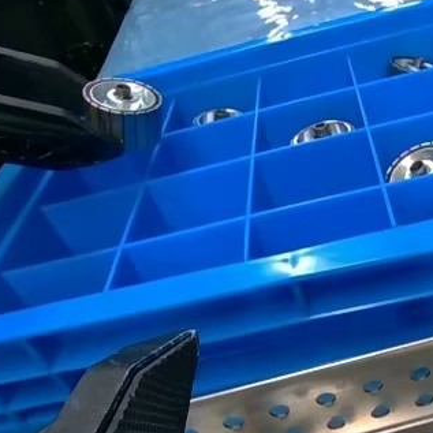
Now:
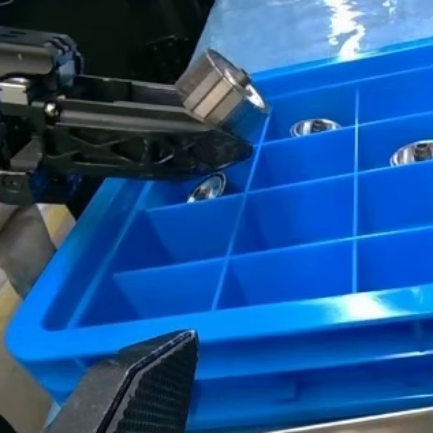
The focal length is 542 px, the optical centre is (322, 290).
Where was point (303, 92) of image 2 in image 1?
[203, 80]
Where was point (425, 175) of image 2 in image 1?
[322, 151]
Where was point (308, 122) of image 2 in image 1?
[210, 112]
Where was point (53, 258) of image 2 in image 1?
out of view
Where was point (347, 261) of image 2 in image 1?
[243, 239]
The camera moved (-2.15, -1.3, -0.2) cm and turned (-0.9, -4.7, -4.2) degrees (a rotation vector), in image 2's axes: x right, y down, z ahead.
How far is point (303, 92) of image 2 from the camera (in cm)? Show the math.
In image 1: (203, 80)
Lens distortion: small
Corrected for the turn = (203, 80) rotated by (0.9, 4.7, 4.2) degrees = (264, 67)
Parallax in x = 264 − 303 = -39 px
Pixels from centre = 264 − 322 = -58 px
Depth = (focal length × move right − pixels from centre × move ahead) ÷ parallax = (542 × (-2.15) − (-58) × (-0.2)) ÷ (-39) = (-1165.3 − 11.6) ÷ (-39) = -1176.9 ÷ (-39) = 30.2 cm
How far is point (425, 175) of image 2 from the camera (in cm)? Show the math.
In image 1: (322, 151)
Lens distortion: small
Corrected for the turn = (322, 151) rotated by (0.9, 4.7, 4.2) degrees = (377, 143)
Parallax in x = 377 − 425 = -48 px
Pixels from centre = 377 − 322 = 55 px
Depth = (focal length × move right − pixels from centre × move ahead) ÷ parallax = (542 × (-2.15) − 55 × (-0.2)) ÷ (-48) = (-1165.3 − (-11)) ÷ (-48) = -1154.3 ÷ (-48) = 24.0 cm
